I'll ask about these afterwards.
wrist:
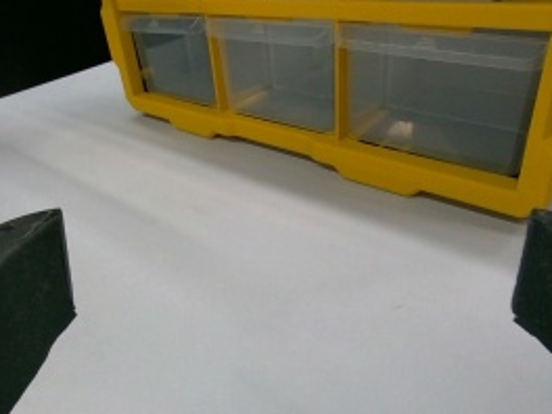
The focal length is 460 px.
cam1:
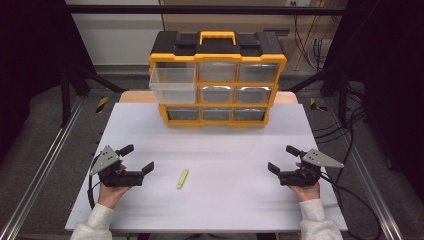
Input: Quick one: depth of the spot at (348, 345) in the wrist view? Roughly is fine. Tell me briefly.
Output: Roughly 8 inches from the viewpoint.
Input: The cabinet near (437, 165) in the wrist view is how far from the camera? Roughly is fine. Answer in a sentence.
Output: That's 11 inches.
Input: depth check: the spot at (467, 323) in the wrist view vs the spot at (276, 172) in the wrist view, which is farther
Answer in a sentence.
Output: The spot at (276, 172) in the wrist view is more distant.
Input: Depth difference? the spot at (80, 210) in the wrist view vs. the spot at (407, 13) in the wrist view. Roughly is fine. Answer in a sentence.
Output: It's 3 inches farther away.
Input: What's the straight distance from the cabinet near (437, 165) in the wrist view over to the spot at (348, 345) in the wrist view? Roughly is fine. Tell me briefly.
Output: Somewhere around 5 inches.
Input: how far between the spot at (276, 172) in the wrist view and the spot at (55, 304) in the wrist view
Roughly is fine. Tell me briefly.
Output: Roughly 11 inches in a straight line.
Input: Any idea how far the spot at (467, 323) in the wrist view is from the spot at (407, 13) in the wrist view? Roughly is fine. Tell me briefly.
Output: Best guess: 7 inches.
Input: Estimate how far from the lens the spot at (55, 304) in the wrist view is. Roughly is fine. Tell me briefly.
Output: 3 inches, roughly.
